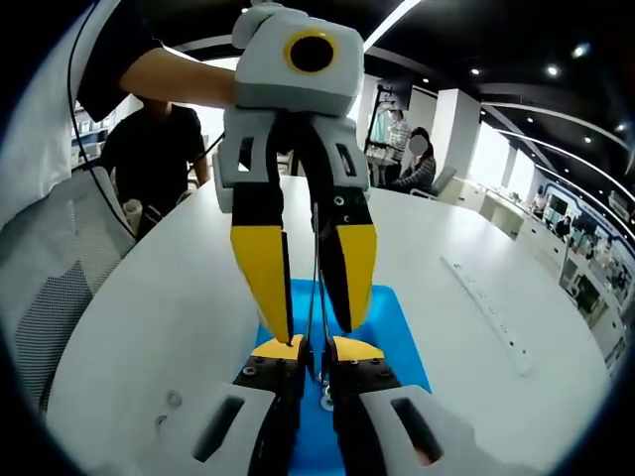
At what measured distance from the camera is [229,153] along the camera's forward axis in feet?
0.307

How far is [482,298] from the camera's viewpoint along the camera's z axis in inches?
10.84

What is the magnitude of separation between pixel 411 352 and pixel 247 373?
0.423 ft

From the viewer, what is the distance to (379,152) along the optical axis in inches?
80.23

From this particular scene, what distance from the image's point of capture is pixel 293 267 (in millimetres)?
290

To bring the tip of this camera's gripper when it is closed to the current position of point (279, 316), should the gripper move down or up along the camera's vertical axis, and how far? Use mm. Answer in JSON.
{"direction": "up", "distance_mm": 33}

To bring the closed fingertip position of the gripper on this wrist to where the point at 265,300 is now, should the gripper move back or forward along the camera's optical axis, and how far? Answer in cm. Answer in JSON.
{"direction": "back", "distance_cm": 4.6}

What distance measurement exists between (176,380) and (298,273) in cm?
20.2

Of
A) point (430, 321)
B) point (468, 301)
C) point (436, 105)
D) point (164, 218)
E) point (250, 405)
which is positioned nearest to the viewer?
point (250, 405)

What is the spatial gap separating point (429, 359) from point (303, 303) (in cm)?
15.2

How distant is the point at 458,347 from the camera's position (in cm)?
19.2

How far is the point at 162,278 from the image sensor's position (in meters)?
0.218

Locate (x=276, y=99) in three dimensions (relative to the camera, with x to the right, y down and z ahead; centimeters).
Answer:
(-2.6, -8.8, 10.3)

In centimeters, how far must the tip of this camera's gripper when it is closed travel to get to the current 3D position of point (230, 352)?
10.1

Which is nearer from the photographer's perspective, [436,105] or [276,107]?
[276,107]

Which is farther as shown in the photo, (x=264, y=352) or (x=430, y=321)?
(x=430, y=321)

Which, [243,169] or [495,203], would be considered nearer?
[243,169]

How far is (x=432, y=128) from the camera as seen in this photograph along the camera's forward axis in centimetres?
345.9

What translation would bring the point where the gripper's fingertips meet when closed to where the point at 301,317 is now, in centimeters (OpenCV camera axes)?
(-2.2, 1.4, 7.9)

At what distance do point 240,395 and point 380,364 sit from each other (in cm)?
5.8

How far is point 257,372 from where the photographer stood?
0.067m

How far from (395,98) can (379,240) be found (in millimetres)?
1706

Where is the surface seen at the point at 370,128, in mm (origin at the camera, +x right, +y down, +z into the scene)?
(467, -1051, 1658)

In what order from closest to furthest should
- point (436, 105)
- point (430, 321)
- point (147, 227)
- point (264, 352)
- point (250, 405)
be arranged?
point (250, 405), point (264, 352), point (430, 321), point (147, 227), point (436, 105)

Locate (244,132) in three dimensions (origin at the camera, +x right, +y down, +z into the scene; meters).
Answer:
(-0.042, -0.063, 0.100)

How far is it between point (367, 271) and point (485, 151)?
5.258m

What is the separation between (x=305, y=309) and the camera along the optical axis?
20.0cm
